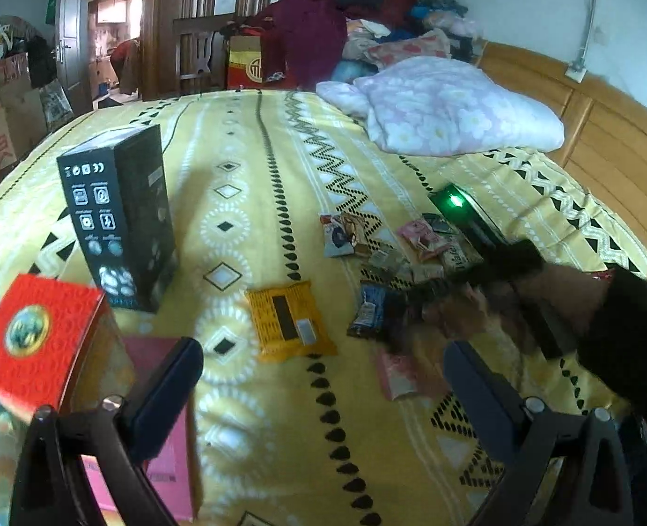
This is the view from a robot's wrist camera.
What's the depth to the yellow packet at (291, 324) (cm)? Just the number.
28.2
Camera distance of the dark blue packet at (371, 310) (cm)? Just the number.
31.5
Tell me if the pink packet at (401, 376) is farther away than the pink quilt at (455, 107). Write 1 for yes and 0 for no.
0
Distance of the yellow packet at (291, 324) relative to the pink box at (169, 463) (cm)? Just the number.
17.8
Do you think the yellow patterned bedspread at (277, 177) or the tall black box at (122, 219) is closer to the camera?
tall black box
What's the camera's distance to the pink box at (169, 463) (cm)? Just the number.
16.1
